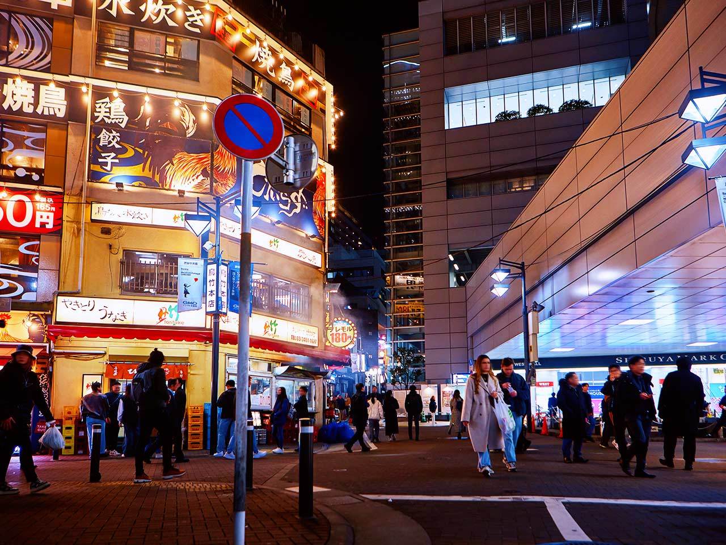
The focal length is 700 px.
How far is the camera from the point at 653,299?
17.7 meters

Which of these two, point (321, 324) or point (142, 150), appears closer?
point (142, 150)

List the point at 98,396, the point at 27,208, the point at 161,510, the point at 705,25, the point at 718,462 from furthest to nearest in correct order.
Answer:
the point at 27,208 > the point at 98,396 > the point at 718,462 > the point at 705,25 > the point at 161,510

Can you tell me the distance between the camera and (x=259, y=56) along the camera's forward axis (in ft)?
87.4

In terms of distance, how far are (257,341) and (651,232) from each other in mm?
13091

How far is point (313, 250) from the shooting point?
2844cm

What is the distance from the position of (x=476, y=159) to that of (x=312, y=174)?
40.4 m

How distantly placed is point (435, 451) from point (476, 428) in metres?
7.12

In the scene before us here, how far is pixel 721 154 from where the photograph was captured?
9.66 metres

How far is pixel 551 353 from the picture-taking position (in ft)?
112

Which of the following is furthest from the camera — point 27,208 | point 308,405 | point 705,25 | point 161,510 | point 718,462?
point 308,405

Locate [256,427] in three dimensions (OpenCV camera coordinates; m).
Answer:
(-3.31, 4.81, 21.67)

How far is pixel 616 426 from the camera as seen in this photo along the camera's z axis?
1221 centimetres

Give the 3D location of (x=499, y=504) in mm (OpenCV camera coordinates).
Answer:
(1554, 2640, 7926)

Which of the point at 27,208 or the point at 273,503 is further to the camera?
the point at 27,208

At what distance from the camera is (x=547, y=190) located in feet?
69.4

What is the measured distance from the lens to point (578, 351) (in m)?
32.8

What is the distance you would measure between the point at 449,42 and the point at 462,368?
23.1 metres

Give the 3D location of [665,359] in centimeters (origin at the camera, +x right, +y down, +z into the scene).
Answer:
(1415, 404, 3253)

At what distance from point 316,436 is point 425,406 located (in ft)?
83.7

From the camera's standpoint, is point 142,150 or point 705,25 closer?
point 705,25

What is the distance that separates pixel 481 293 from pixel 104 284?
21.8m

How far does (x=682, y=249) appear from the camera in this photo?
1236 cm
